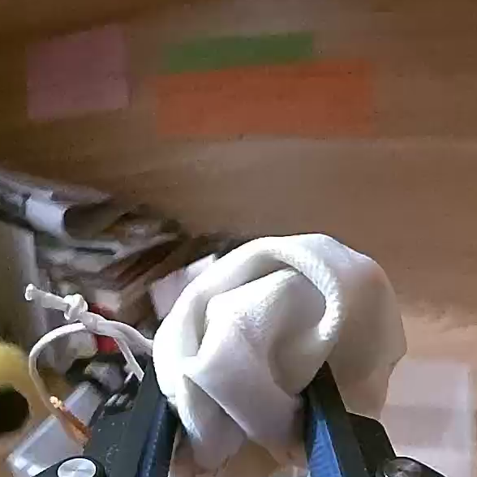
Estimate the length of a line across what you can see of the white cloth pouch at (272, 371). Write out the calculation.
True size ≈ 4.4 cm
Edges: (227, 253), (298, 437)
Size in pixels = √((298 − 227)² + (437 − 253)²) = 197 px
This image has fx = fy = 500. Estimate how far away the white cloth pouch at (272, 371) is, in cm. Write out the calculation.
Distance = focal length × true size ÷ size in pixels = 500 × 4.4 ÷ 197 = 11.2 cm
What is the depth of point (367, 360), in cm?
11.2
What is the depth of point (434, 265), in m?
0.397
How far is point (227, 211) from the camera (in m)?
0.462
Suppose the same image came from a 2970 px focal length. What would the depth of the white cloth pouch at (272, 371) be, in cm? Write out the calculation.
Distance = focal length × true size ÷ size in pixels = 2970 × 4.4 ÷ 197 = 66.3 cm
